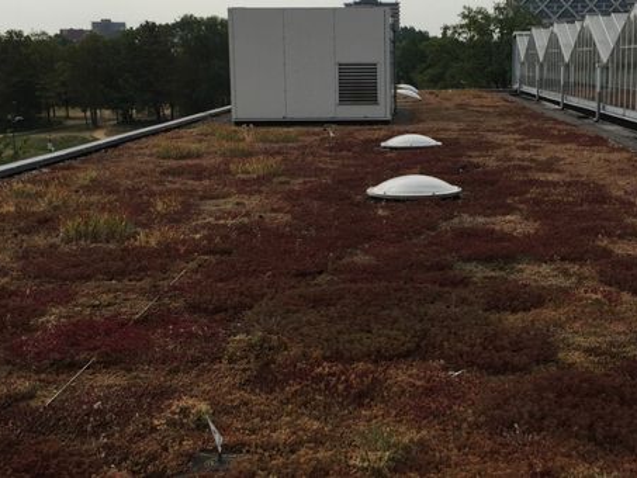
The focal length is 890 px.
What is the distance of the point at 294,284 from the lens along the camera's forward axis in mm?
11057

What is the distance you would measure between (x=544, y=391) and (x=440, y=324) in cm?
224

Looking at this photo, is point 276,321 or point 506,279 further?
point 506,279

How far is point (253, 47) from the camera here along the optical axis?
39.1 metres

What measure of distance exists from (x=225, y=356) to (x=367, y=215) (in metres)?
8.04

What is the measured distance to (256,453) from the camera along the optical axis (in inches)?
244

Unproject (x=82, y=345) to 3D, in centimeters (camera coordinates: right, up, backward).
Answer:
(-221, -100, -878)

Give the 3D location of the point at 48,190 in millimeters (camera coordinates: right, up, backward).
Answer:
(-5577, 1012, -19476)

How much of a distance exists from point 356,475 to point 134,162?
21166mm

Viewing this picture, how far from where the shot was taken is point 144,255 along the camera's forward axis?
42.8 feet

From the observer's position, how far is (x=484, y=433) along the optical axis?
628cm

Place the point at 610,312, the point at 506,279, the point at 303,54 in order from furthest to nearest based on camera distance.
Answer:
the point at 303,54, the point at 506,279, the point at 610,312

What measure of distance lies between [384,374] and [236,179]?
48.6 ft

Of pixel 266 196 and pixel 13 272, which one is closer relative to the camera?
pixel 13 272

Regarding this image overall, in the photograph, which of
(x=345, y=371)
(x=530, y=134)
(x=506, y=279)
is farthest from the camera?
(x=530, y=134)

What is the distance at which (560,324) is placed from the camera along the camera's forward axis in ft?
29.6

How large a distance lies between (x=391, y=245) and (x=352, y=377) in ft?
19.9

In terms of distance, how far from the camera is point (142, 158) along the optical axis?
2705 centimetres

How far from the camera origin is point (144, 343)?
28.8 ft

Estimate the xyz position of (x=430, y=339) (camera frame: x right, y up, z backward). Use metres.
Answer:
(1.08, -0.96, -8.50)

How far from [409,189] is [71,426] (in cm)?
1179

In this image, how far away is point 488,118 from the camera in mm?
42134

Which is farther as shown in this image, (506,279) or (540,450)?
(506,279)
